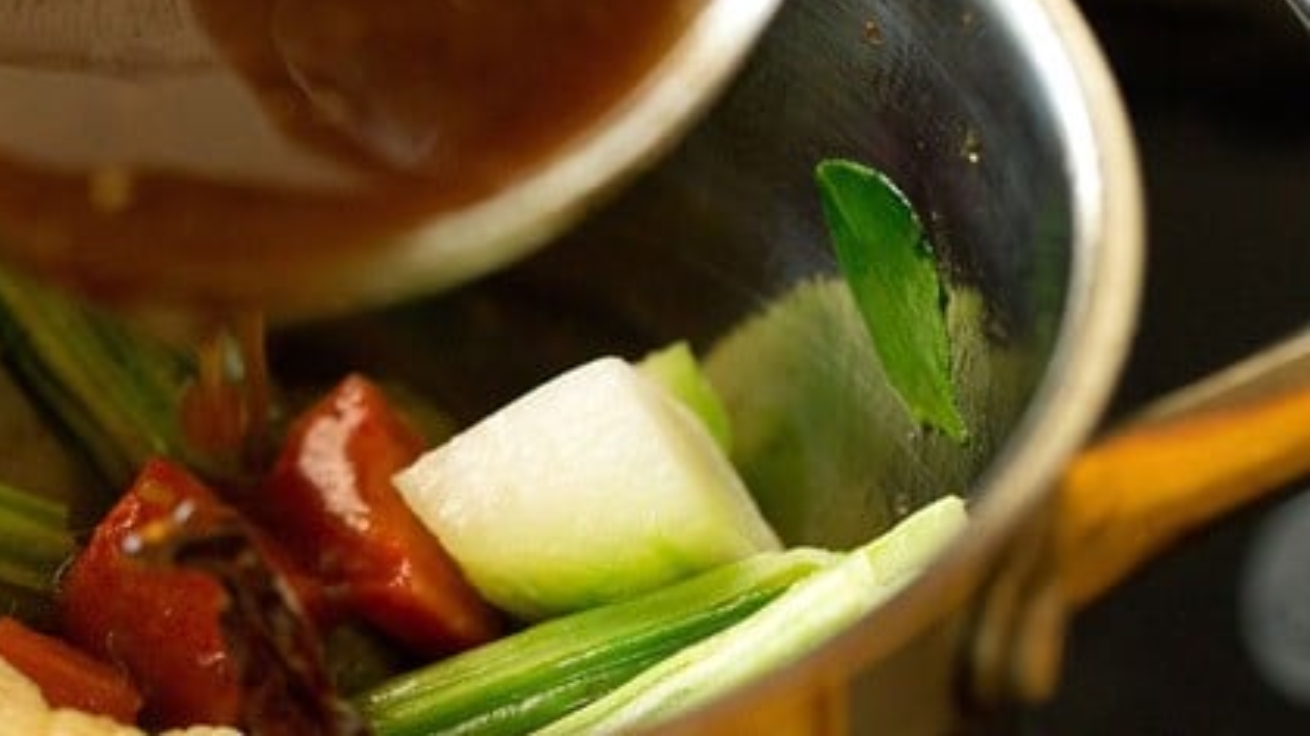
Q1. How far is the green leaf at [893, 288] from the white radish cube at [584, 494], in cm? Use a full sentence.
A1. The Euclidean distance from the green leaf at [893, 288] to the white radish cube at [584, 494] measures 4 centimeters.

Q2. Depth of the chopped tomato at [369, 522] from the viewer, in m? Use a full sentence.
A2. The range from the camera to the chopped tomato at [369, 522] is 0.50 meters.

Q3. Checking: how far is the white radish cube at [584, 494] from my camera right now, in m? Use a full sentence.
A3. Seen from the camera, the white radish cube at [584, 494] lies at a depth of 0.49 meters.

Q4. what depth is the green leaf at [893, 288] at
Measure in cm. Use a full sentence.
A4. The green leaf at [893, 288] lies at roughly 49 centimeters from the camera.

